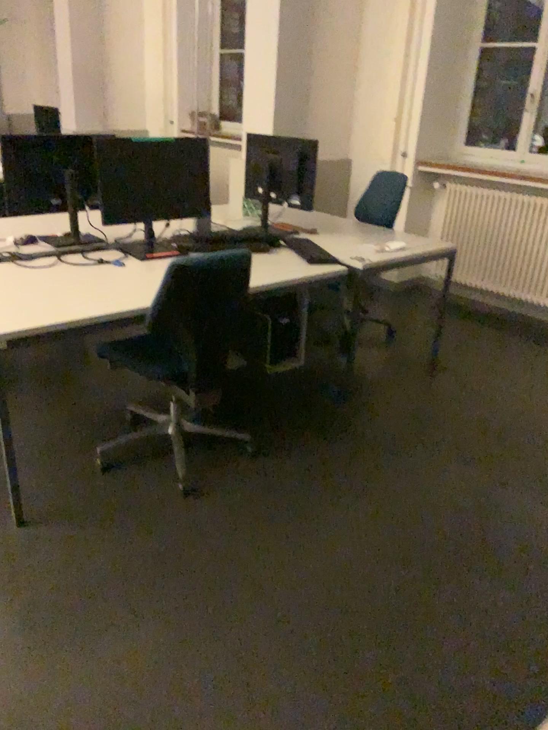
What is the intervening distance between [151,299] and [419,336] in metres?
2.34

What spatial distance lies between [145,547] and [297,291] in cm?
149

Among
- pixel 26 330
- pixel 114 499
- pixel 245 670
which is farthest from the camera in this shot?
pixel 114 499

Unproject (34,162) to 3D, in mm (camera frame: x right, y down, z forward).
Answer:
(-1089, -889, 2768)

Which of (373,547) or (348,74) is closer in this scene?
(373,547)

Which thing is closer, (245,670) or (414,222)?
(245,670)

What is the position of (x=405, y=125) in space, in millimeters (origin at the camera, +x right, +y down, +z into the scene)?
(1011, -1769, 4629)

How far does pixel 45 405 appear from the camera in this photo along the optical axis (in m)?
2.96

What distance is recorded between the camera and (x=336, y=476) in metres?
2.55

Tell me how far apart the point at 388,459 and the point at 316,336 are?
38.8 inches

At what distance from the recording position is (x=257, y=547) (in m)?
2.12

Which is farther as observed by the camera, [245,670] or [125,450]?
[125,450]

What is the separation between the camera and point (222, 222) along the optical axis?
3543mm

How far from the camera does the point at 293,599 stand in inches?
75.1

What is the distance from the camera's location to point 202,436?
2736mm

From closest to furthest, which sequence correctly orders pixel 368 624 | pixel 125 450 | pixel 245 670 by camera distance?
pixel 245 670 < pixel 368 624 < pixel 125 450

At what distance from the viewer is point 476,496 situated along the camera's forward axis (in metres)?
2.46

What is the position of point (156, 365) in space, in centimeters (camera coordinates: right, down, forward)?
(-47, 3, 245)

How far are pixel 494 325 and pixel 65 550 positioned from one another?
3.37 metres

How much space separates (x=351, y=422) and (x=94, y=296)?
1391mm

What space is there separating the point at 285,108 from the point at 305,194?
1368 millimetres

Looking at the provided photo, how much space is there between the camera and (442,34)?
4.39 m

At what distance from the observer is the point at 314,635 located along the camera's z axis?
1.78 m
